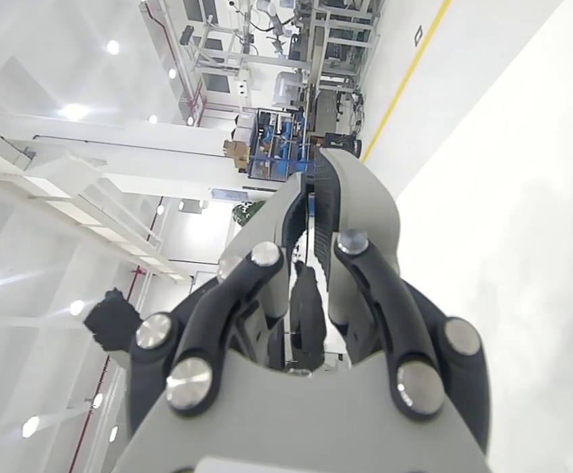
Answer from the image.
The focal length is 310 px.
the point at (x=545, y=364) vs the point at (x=23, y=263) farther - The point at (x=23, y=263).
depth order the point at (x=7, y=334) vs the point at (x=219, y=61) - farther - The point at (x=7, y=334).
estimated 3D distance, the point at (x=219, y=61) to the point at (x=545, y=364) - 520 centimeters.
spatial distance the point at (x=56, y=419) to the point at (x=23, y=263) - 357 centimeters.
